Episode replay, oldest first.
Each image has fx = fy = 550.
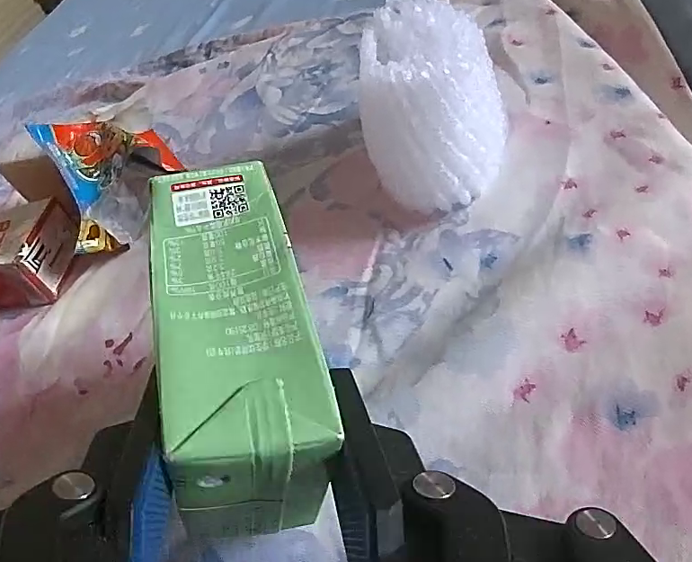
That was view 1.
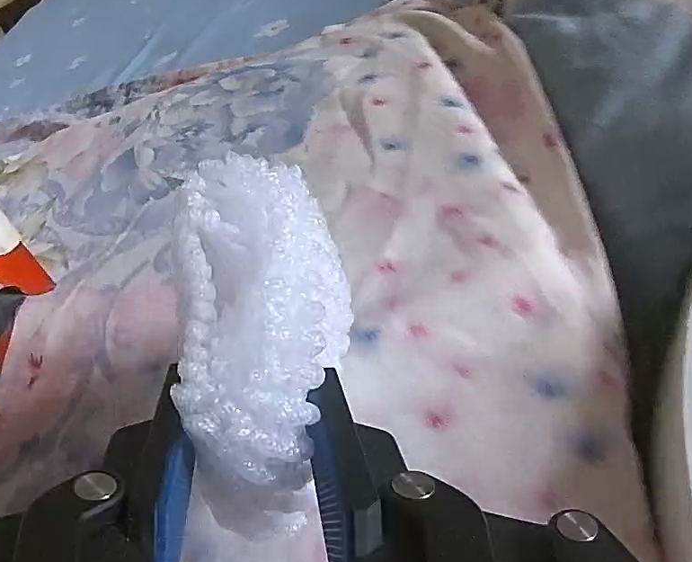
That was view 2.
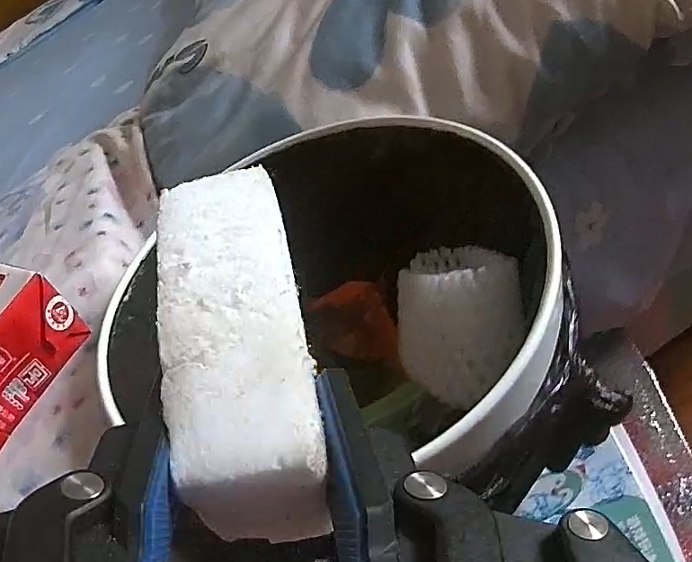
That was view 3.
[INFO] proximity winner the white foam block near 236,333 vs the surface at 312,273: The white foam block near 236,333.
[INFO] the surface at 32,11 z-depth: 1.844 m.
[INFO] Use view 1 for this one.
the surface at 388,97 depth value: 0.177 m.
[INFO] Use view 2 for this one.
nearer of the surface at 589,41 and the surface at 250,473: The surface at 250,473.
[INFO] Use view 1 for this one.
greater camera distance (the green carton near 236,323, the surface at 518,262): The surface at 518,262.
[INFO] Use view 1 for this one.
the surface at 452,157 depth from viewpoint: 0.182 m.
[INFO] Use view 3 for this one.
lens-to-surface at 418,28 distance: 0.325 m.
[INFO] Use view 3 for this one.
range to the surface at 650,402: 0.498 m.
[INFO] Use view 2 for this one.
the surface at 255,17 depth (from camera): 0.626 m.
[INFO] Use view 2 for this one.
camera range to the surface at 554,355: 0.155 m.
